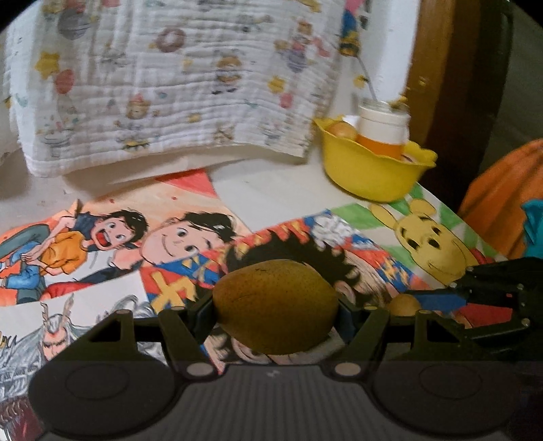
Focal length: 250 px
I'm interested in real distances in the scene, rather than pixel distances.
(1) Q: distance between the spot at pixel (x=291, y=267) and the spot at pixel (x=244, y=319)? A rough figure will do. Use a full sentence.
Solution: The real-world distance between the spot at pixel (x=291, y=267) and the spot at pixel (x=244, y=319) is approximately 4cm.
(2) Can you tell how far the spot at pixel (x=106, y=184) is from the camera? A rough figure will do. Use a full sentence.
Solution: Looking through the camera, the spot at pixel (x=106, y=184) is about 27cm away.
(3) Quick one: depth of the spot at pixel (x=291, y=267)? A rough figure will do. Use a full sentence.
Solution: Measured from the camera, the spot at pixel (x=291, y=267) is 13cm away.
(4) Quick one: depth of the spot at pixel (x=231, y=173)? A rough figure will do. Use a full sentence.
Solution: Measured from the camera, the spot at pixel (x=231, y=173) is 40cm away.
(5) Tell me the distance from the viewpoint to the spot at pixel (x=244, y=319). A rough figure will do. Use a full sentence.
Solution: From the viewpoint of this photo, the spot at pixel (x=244, y=319) is 12cm away.
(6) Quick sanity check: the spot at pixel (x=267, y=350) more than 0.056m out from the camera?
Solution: yes
